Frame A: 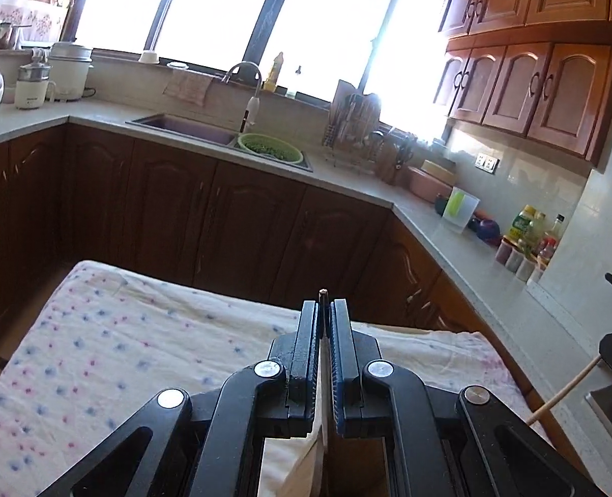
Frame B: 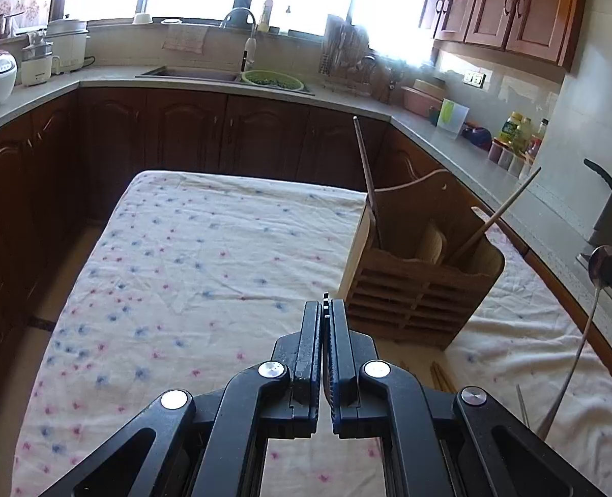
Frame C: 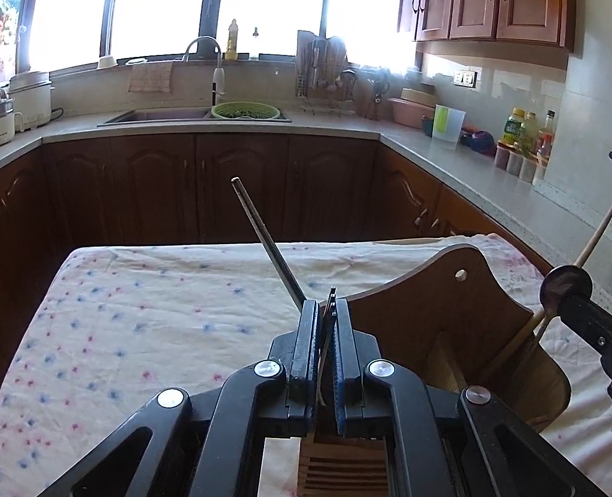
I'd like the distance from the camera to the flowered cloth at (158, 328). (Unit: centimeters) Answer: 31.1
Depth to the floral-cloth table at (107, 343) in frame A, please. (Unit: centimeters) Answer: 31.8
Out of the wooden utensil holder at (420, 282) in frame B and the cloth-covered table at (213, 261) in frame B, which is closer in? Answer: wooden utensil holder
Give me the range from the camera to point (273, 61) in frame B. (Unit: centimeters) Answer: 152.7
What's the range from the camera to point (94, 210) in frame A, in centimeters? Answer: 114.9
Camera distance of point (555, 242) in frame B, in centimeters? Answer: 56.3
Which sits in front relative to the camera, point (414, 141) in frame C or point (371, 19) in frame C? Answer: point (414, 141) in frame C
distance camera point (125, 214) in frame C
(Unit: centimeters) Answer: 116.7
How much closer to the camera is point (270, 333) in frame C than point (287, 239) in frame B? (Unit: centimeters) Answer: 13.1
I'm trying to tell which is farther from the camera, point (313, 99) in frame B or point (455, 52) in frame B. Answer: point (455, 52) in frame B
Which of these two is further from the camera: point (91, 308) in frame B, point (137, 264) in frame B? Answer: point (137, 264) in frame B
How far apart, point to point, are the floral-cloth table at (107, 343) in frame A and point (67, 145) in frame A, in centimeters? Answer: 115.9
